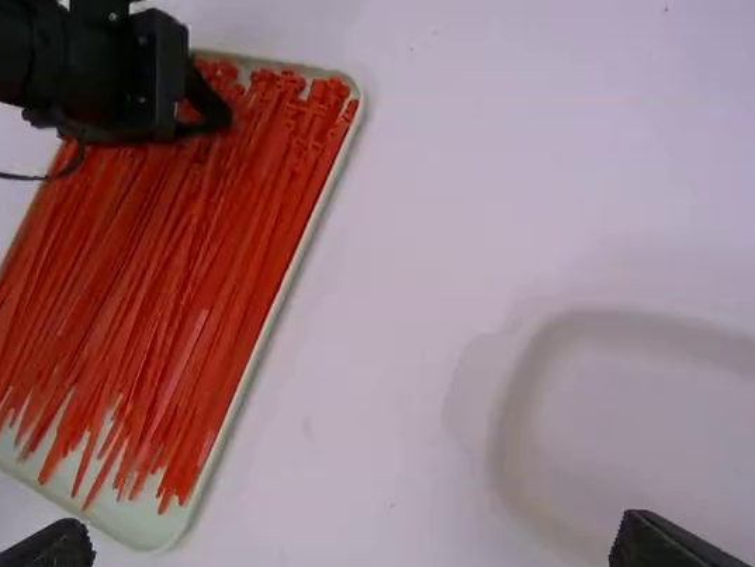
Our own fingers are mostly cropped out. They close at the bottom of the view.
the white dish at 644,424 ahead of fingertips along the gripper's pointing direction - 0.187 metres
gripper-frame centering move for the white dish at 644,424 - 0.163 metres to the right; 0.102 metres down
